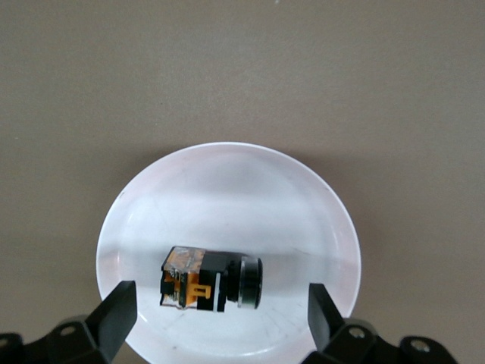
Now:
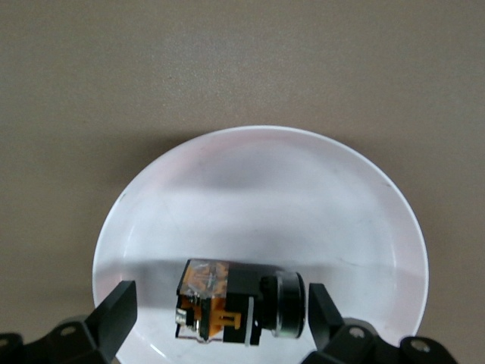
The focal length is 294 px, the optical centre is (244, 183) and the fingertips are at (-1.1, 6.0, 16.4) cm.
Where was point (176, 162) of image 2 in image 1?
[165, 169]
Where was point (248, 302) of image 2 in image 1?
[215, 276]
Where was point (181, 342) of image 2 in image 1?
[164, 309]
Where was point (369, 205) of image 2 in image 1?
[317, 206]
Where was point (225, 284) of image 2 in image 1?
[200, 264]
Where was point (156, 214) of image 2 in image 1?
[148, 210]
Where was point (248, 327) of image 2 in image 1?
[215, 296]
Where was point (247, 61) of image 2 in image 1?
[220, 92]
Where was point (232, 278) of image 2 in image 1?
[205, 260]
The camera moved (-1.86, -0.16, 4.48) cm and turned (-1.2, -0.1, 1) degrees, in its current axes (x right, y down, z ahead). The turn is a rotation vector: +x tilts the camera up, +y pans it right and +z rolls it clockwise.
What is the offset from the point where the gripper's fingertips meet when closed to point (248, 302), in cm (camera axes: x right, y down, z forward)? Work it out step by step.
In image 1: (215, 276)
Lens distortion: small
With the camera's turn undone = (215, 276) rotated by (1.2, 0.1, -1) degrees = (217, 270)
Shift in y = 270 - 302 = -32 px
Pixels from centre = 270 - 183 = 87 px
Depth = (focal length * move down - pixels from centre * move ahead) / shift = (294 * (-0.16) - 87 * 4.48) / (-32) = (-47.04 - 389.76) / (-32) = -436.8 / (-32) = 13.7 cm
Right of the camera = (x - centre x) * depth / focal length = (248 - 244) * 13.7 / 294 = 0.2 cm
Down from the camera = (y - centre y) * depth / focal length = (302 - 183) * 13.7 / 294 = 5.5 cm
From the fingertips = (right, down, depth) - fingertips = (0.2, 5.5, 13.7) - (-1.1, 6.0, 16.4) = (1.3, -0.5, -2.7) cm
Between the fingers? maybe
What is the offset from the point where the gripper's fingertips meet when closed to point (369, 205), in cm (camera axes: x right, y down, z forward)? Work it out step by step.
In image 1: (317, 206)
Lens distortion: small
With the camera's turn undone = (317, 206) rotated by (1.2, 0.1, -1) degrees = (318, 199)
Shift in x = 318 - 369 = -51 px
Pixels from centre = 318 - 244 = 74 px
Depth = (focal length * move right - pixels from centre * move ahead) / shift = (294 * (-1.86) - 74 * 4.48) / (-51) = (-546.84 - 331.52) / (-51) = -878.36 / (-51) = 17.2 cm
Right of the camera = (x - centre x) * depth / focal length = (369 - 244) * 17.2 / 294 = 7.3 cm
Down from the camera = (y - centre y) * depth / focal length = (205 - 183) * 17.2 / 294 = 1.3 cm
From the fingertips = (right, down, depth) - fingertips = (7.3, 1.3, 17.2) - (-1.1, 6.0, 16.4) = (8.4, -4.7, 0.8) cm
Between the fingers? no
